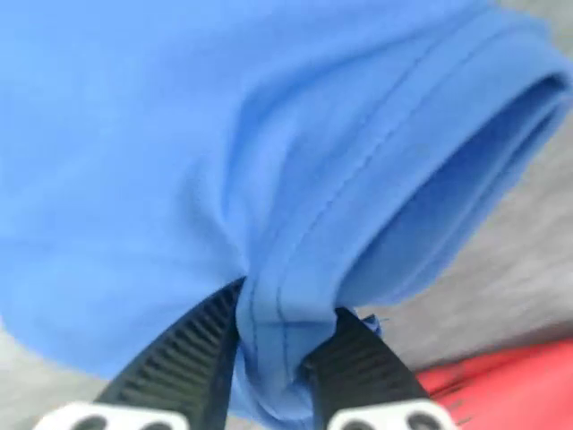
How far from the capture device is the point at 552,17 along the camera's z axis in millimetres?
133

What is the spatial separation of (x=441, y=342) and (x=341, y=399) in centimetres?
12.9

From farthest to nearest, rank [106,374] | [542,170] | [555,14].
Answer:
[106,374]
[542,170]
[555,14]

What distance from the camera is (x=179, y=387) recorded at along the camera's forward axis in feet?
0.269

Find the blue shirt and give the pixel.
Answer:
(179, 135)

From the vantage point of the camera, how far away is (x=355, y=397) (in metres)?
0.081

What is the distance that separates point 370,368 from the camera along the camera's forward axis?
0.292 ft

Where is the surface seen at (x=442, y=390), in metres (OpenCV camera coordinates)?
(0.066, 0.078, 0.180)

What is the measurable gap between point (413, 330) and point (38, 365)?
185 mm

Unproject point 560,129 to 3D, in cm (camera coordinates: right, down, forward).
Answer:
(9.8, -3.2, 14.9)

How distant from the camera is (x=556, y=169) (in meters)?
0.155

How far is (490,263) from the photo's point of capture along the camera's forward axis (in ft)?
0.568

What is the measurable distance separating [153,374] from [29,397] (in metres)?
0.177

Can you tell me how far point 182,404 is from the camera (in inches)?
3.10

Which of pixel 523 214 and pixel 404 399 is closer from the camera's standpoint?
pixel 404 399

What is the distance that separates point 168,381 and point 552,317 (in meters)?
0.176

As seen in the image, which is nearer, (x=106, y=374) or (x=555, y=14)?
(x=555, y=14)

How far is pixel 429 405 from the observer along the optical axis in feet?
0.252
